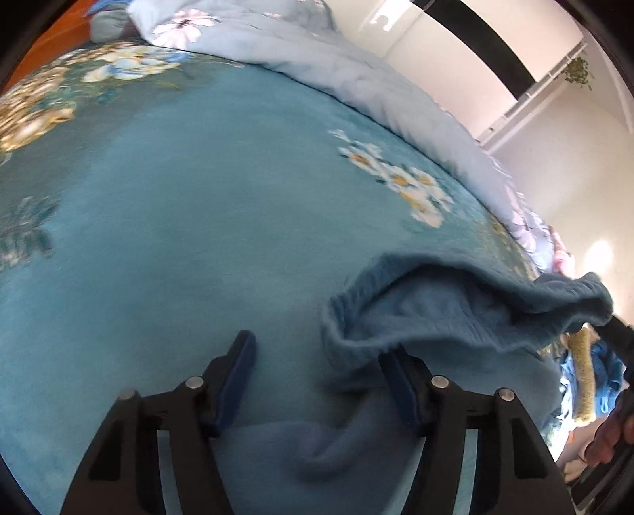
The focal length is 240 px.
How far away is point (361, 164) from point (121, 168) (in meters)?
0.25

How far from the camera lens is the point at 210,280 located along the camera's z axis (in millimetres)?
128

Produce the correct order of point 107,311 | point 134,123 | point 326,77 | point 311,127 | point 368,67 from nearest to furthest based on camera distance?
point 107,311
point 134,123
point 311,127
point 326,77
point 368,67

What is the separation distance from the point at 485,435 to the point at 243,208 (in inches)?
7.16

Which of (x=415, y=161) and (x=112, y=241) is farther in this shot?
(x=415, y=161)

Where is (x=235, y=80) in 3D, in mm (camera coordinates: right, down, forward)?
(-113, -271, 250)

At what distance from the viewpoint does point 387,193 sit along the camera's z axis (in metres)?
0.27

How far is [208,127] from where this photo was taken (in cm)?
18.5

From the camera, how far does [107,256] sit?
0.329 feet

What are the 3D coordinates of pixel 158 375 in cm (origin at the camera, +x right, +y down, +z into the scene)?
(-7.5, 5.0, 9.1)

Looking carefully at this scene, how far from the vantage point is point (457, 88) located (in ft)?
3.67

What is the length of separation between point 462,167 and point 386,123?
195mm

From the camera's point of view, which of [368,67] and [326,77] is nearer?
[326,77]

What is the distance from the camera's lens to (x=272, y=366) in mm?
122

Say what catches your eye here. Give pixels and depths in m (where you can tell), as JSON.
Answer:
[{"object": "blue knitted garment", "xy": [436, 313]}, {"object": "teal flowered bedspread", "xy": [178, 237], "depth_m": 0.128}]

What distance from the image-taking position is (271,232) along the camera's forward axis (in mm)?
163

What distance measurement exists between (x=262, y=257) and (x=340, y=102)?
1.180 ft

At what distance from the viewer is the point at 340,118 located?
12.48 inches
